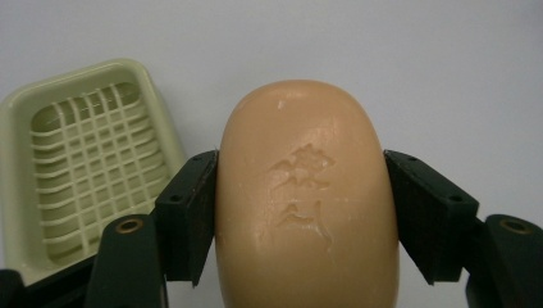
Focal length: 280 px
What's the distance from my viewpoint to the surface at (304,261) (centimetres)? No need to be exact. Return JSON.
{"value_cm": 7}
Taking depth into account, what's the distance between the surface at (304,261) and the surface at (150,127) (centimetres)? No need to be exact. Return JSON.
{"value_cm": 14}
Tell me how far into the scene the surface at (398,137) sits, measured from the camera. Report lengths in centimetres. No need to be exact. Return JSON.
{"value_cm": 19}
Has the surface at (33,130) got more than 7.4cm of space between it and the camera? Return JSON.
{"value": true}
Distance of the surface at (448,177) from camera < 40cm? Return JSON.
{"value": true}
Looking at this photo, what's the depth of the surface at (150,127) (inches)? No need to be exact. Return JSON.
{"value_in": 7}
